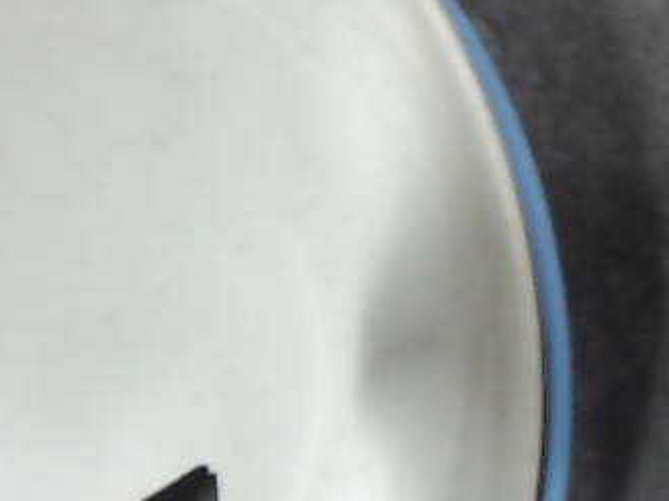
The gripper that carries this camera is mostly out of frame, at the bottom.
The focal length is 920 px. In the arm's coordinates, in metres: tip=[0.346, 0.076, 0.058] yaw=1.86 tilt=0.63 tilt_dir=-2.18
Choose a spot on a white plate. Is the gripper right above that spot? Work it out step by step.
White plate: pixel (93, 193)
Where the gripper would land: (504, 482)
Offset right in the image ≈ -0.085 m
Offset up in the image ≈ 0.049 m
Image right, in the arm's axes = (cos(yaw), sin(yaw)) = (cos(1.86), sin(1.86)) = (-0.285, 0.958)
Image up, in the arm's axes = (-sin(yaw), cos(yaw)) = (-0.958, -0.285)
Move = offset right * image right + offset up * image up = -0.085 * (-0.285, 0.958) + 0.049 * (-0.958, -0.285) = (-0.023, -0.095) m
Target = tip + move = (0.346, 0.076) + (-0.023, -0.095) = (0.323, -0.019) m
Length of the move = sqrt((-0.023)^2 + (-0.095)^2) = 0.098 m
Lined up (within 0.02 m)? 0.098 >= 0.02, so no
